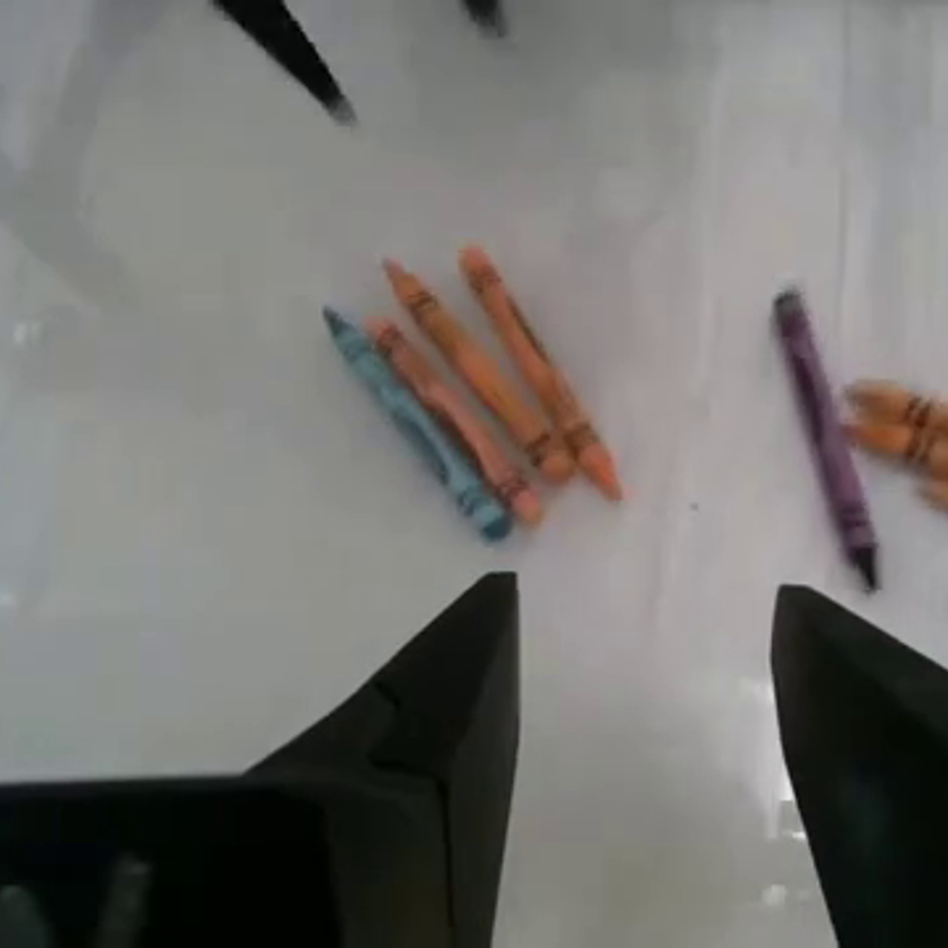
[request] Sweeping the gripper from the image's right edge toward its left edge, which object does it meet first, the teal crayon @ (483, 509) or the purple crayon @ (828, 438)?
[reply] the purple crayon
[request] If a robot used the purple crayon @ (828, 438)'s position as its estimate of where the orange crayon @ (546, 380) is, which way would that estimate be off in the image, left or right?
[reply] right
